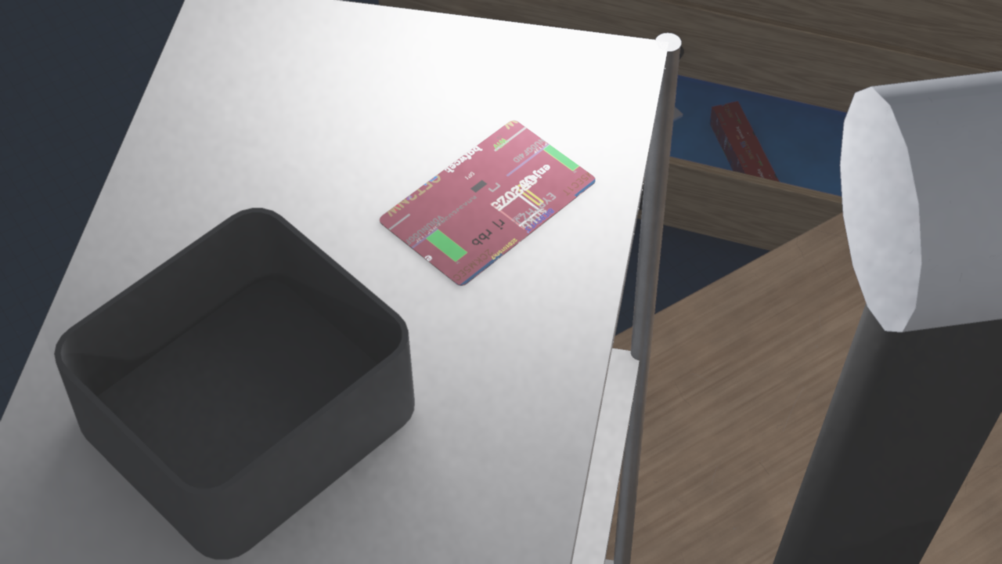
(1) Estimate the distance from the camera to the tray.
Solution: roughly 714 millimeters
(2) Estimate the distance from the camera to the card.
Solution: roughly 775 millimeters
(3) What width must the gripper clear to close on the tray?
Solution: roughly 119 millimeters
